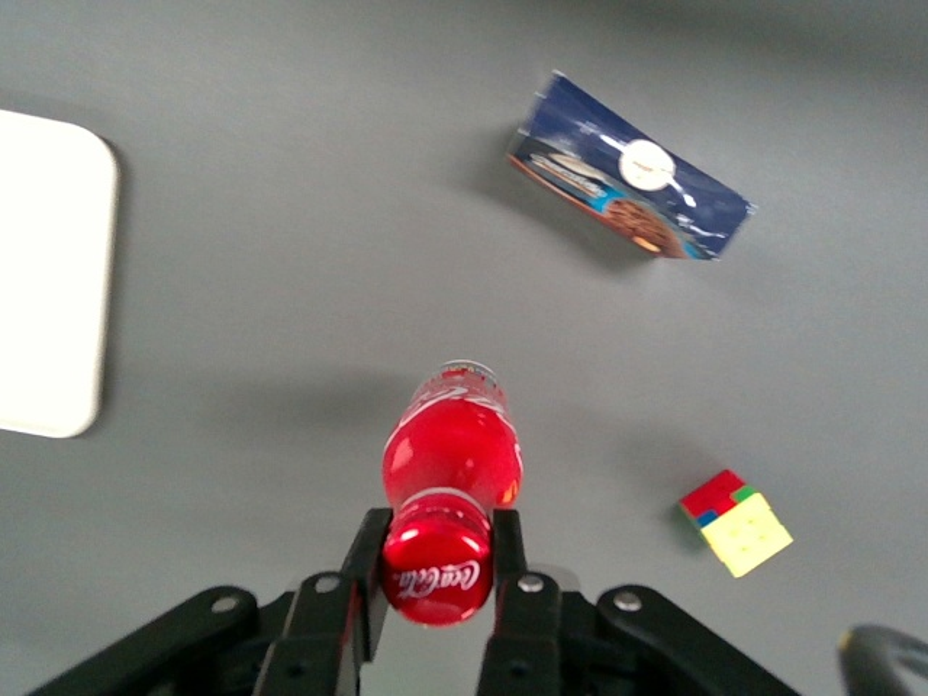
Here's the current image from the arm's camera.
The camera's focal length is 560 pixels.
Between the colour cube near (738, 522) and the coke bottle near (451, 461), which has the smaller pixel column number, counting from the image's left edge: the colour cube near (738, 522) or the coke bottle near (451, 461)? the coke bottle
If the wrist camera rolled 180 degrees about its lens axis, on which side of the coke bottle near (451, 461) would the colour cube near (738, 522) appear, left or right? left
If a marble started at the pale pink tray near (44, 276) and rolled straight toward the right edge of the photo, would it cross the photo's centre line? yes
Suppose a camera move to centre the dark blue box near (631, 168) is too large. Which side of centre will the dark blue box near (631, 168) end up on, right or left? left
